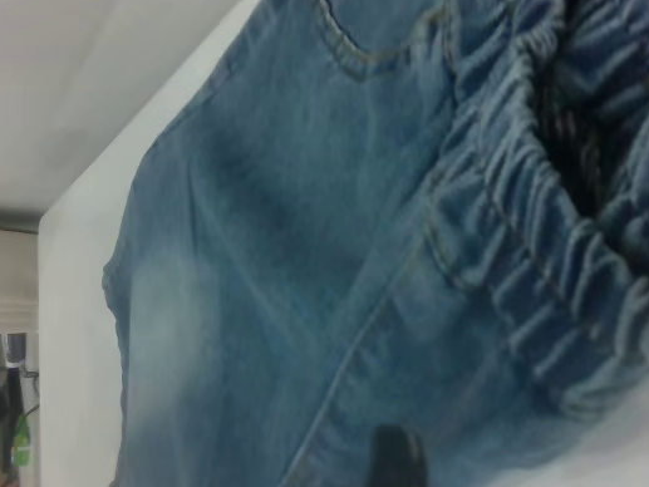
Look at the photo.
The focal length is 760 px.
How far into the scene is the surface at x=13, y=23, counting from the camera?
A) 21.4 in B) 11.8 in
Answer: A) 21.4 in
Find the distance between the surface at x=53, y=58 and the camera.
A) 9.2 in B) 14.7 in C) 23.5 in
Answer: C) 23.5 in
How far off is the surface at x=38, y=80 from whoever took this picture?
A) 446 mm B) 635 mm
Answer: B) 635 mm
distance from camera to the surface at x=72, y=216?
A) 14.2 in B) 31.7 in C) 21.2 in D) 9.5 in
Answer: B) 31.7 in
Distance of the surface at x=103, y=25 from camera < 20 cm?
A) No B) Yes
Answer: A) No
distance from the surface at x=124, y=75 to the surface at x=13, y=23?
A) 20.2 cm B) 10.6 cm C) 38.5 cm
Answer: B) 10.6 cm
